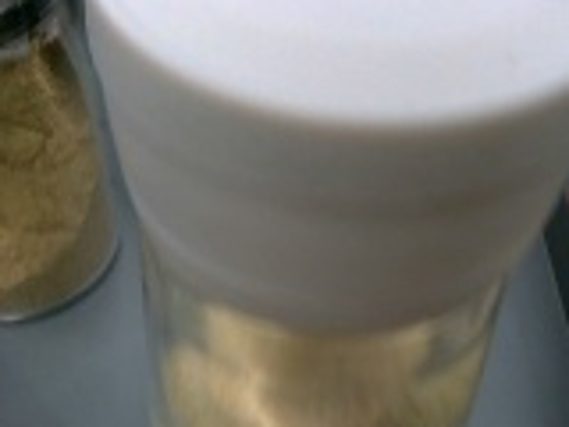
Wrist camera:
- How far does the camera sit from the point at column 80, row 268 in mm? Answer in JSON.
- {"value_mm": 236}
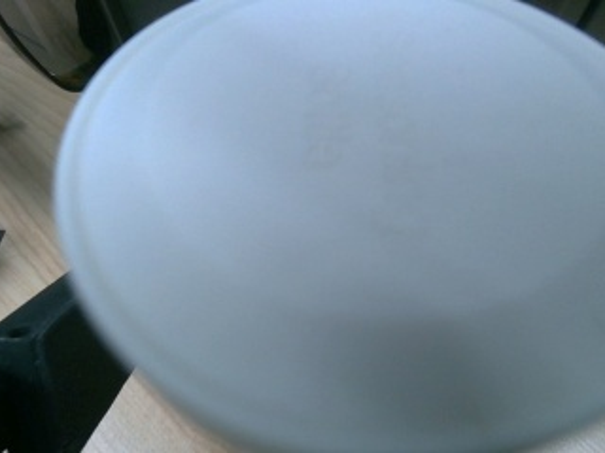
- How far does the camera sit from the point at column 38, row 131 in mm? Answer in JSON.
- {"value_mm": 220}
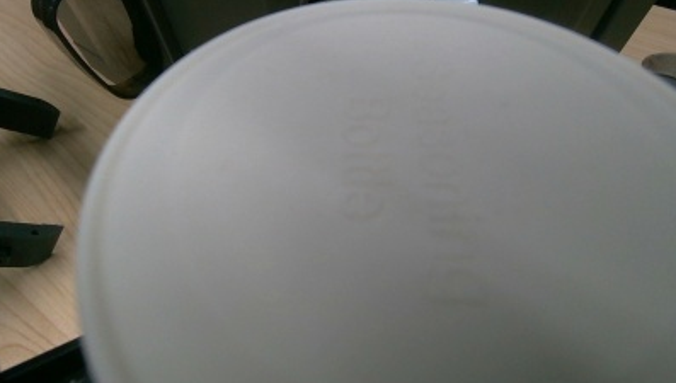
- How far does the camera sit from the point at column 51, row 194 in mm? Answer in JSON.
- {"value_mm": 188}
